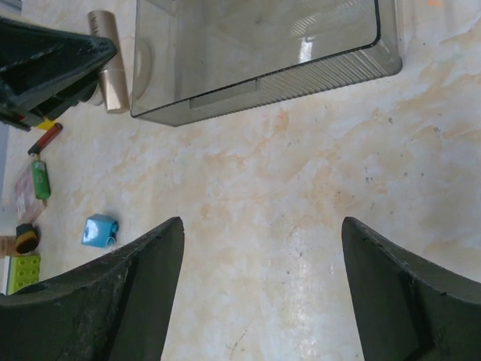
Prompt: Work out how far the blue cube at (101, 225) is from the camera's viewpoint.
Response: It's roughly 38.6cm from the lens.

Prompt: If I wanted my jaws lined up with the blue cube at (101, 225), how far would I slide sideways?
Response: Something like 19.3cm to the left.

